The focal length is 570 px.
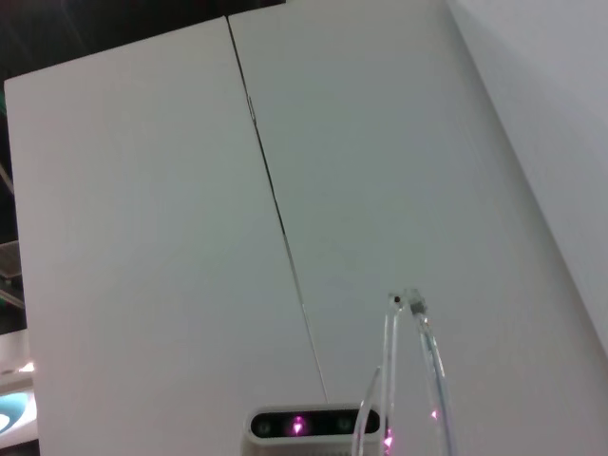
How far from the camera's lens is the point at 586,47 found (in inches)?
24.29

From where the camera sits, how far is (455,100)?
0.859 meters

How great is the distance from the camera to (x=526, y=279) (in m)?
0.769

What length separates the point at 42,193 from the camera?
870mm

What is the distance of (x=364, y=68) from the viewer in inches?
34.63

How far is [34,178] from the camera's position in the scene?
879 millimetres

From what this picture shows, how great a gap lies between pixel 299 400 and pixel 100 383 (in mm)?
271

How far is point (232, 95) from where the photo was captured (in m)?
0.881

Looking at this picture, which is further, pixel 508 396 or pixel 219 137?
pixel 219 137

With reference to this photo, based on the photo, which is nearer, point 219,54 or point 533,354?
point 533,354

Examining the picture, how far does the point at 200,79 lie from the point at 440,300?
491 millimetres

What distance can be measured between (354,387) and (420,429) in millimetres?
95

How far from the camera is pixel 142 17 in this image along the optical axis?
178.47 inches

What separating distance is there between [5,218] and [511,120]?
468.7cm

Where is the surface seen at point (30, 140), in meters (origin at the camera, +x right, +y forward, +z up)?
(-0.432, 0.898, 0.138)

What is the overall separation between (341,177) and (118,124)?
13.97 inches

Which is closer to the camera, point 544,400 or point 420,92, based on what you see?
point 544,400

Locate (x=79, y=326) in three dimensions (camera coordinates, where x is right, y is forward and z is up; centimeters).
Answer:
(-32.1, 80.6, -13.4)

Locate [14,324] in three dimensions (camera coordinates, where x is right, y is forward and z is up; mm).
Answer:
(-2838, 5580, -912)

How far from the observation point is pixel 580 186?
701mm

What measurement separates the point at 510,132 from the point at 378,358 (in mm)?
372
